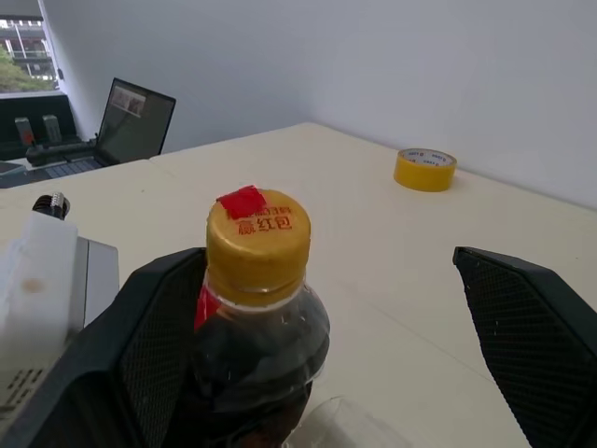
To grasp the yellow cap at [257, 252], what opening width is needed, in m? A rough figure will do. Tell me briefly.
Answer: Around 0.03 m, I'd say.
Please tell me the depth of the yellow cap at [257, 252] as seen from the camera. (in m) A rough figure will do. Tell me briefly.
Answer: Close to 0.09 m.
